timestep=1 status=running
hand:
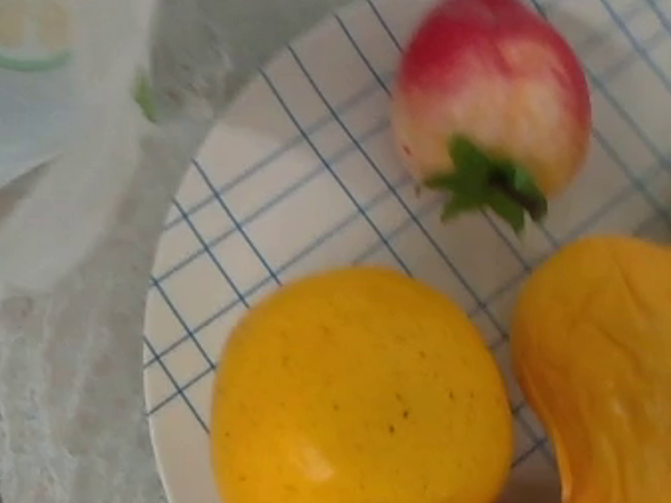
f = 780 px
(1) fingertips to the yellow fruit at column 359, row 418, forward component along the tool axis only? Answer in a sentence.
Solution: The yellow fruit at column 359, row 418 is 6.4 centimetres ahead.
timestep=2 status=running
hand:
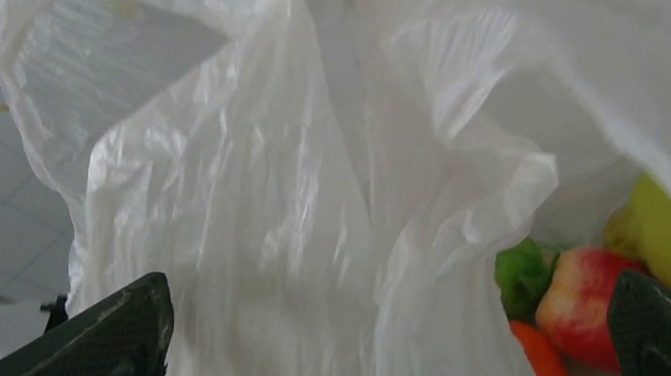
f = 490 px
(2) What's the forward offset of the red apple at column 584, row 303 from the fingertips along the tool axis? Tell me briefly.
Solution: 10.8 centimetres along the approach axis.
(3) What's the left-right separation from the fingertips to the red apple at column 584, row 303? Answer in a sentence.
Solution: That's 9.8 centimetres to the right.
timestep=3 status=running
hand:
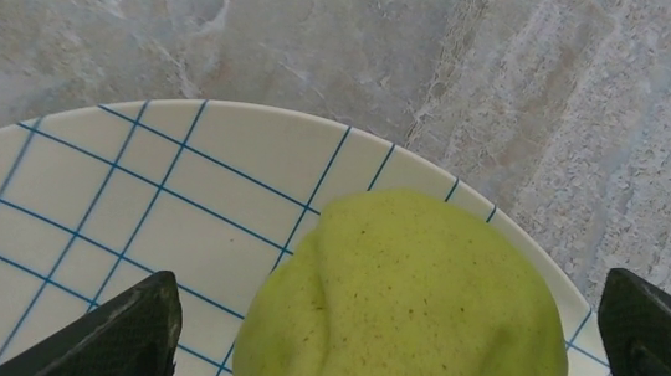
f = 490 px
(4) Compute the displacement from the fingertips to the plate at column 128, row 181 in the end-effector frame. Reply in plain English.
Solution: 6.6 centimetres to the left, 0.5 centimetres up and 3.2 centimetres forward in the gripper frame.
